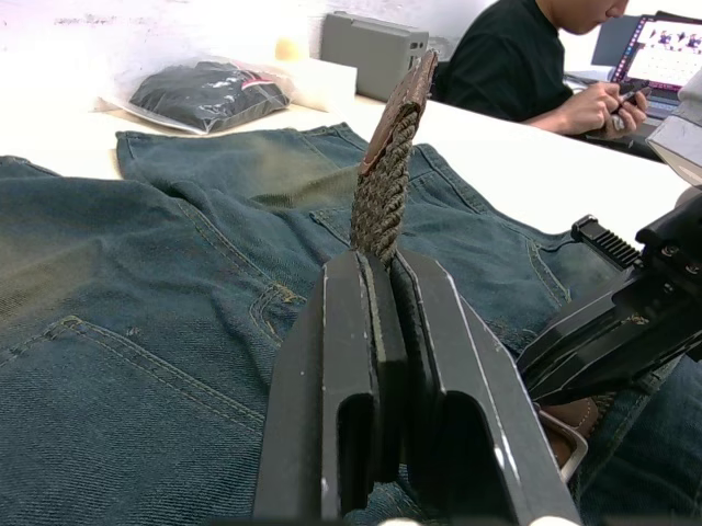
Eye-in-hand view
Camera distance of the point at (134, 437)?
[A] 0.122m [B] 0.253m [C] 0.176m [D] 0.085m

C

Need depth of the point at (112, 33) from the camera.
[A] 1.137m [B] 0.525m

B

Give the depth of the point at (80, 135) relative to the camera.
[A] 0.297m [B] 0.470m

B

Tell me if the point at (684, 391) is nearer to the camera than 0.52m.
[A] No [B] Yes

B

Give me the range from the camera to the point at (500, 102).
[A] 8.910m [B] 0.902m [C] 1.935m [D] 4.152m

B

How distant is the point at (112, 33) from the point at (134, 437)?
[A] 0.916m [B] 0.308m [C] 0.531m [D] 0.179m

C

